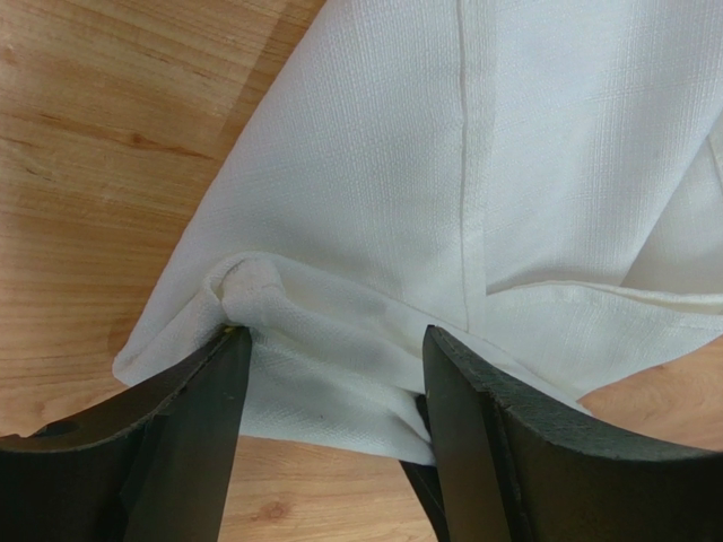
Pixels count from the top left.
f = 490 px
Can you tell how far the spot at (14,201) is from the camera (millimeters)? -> about 110 mm
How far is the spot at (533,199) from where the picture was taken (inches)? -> about 7.5 in
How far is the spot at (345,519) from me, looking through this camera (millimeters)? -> about 230 mm
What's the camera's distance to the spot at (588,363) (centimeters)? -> about 22.9 cm
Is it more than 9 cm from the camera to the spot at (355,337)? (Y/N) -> Y
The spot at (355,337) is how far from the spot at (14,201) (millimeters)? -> about 102 mm
